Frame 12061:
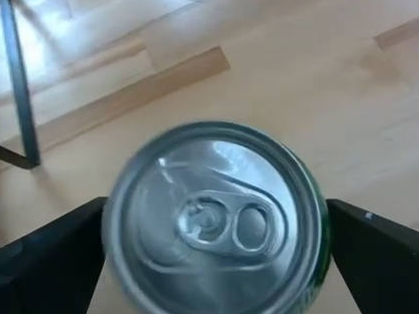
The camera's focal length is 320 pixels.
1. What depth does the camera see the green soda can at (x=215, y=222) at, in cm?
8.2
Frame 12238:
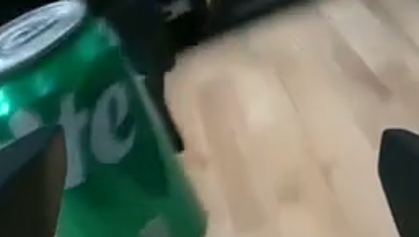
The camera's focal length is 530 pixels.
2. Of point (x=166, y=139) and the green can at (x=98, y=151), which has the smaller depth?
green can at (x=98, y=151)
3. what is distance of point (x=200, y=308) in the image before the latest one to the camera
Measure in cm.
7.7
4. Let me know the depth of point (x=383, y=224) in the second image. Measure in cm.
40.7
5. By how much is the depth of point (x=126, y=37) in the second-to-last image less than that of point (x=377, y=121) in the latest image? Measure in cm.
22.8
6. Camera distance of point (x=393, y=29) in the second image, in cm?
56.4
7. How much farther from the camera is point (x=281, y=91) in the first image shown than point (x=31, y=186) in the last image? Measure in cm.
13.7
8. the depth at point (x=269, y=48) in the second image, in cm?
61.6
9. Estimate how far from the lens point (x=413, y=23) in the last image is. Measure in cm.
56.0
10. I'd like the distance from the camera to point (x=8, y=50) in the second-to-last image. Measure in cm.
25.9
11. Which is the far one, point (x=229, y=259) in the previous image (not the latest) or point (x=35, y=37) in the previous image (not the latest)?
point (x=35, y=37) in the previous image (not the latest)
